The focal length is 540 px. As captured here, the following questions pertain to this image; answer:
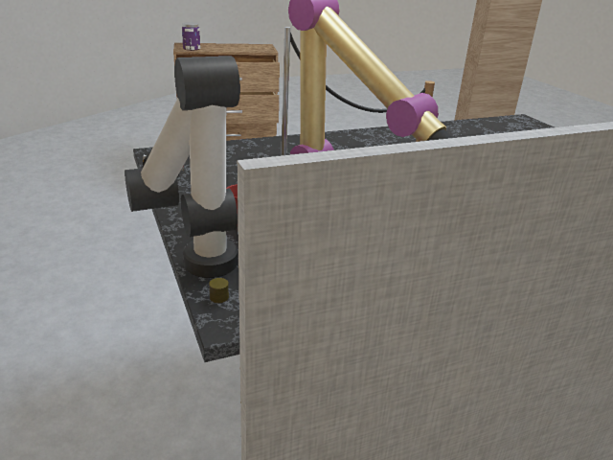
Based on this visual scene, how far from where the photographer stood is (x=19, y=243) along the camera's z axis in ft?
8.492

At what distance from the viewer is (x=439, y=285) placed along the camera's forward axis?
586mm

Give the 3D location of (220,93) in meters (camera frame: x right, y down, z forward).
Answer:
(-0.134, -0.213, 0.842)

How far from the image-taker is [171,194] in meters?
1.011

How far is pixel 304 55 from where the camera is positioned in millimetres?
1151

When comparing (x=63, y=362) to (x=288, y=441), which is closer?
(x=288, y=441)

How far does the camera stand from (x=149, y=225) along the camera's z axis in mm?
2804

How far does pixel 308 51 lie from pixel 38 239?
6.666 feet

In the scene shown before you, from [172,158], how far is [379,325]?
528 millimetres

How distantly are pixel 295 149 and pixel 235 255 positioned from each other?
1.106 feet

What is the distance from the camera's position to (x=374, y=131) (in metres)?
1.812

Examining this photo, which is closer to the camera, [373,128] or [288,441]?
[288,441]

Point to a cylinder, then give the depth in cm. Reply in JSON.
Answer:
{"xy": [218, 290], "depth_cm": 93.9}

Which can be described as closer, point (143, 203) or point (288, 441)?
point (288, 441)

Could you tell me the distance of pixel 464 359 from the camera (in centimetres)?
66.9

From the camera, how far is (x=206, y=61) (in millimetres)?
835

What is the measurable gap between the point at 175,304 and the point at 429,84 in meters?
1.364

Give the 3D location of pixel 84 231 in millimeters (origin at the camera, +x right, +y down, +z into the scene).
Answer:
(-1117, 7, 2721)
